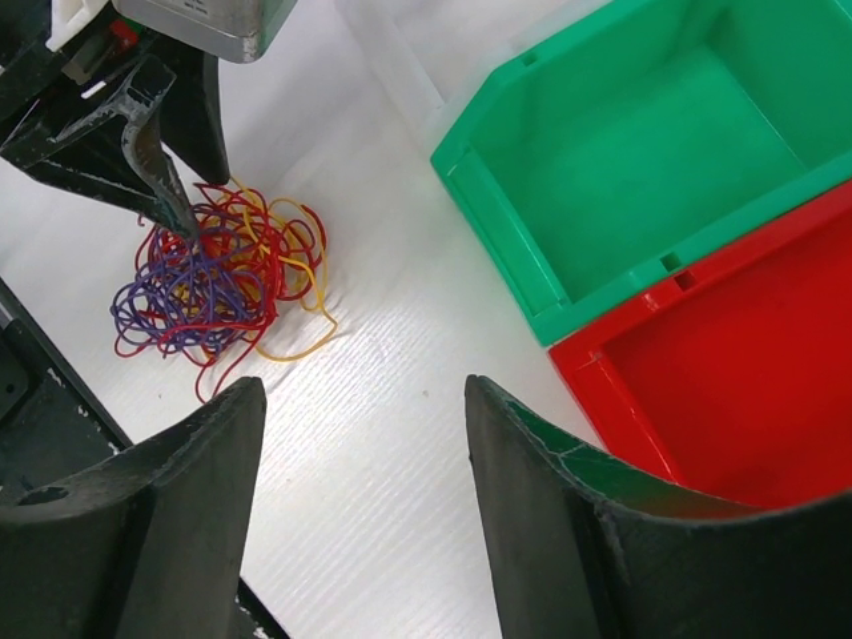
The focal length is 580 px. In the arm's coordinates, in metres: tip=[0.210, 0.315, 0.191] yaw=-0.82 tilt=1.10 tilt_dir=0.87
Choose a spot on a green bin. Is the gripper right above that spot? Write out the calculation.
Green bin: at (688, 112)
Spot straight below the gripper: (432, 413)
Gap right in the image: about 0.146 m
Gap up in the image: about 0.164 m
Image right, in the arm's axes = (cos(yaw), sin(yaw)) = (cos(-0.82), sin(-0.82)) = (0.682, -0.731)
Image up, in the arm's axes = (-sin(yaw), cos(yaw)) = (0.731, 0.682)
Move = gap right * image right + gap up * image up = 0.146 * (0.682, -0.731) + 0.164 * (0.731, 0.682) = (0.219, 0.005) m
Goal = tip + move = (0.210, 0.315) + (0.219, 0.005) = (0.429, 0.320) m
Distance to move = sqrt(0.219^2 + 0.005^2) = 0.219 m
Lined up (within 0.02 m)? 0.219 >= 0.02, so no
